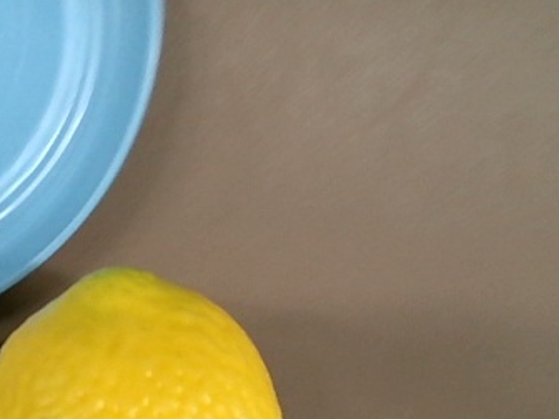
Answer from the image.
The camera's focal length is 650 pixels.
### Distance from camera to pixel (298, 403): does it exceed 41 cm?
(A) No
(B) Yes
A

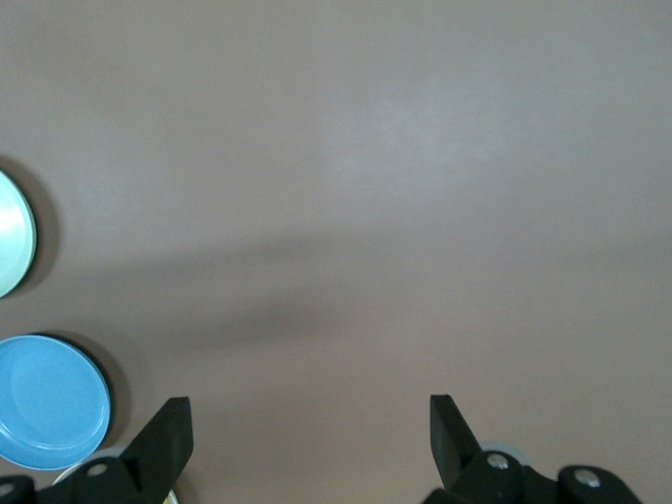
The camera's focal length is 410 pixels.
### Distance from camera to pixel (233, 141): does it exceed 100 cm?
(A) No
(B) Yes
A

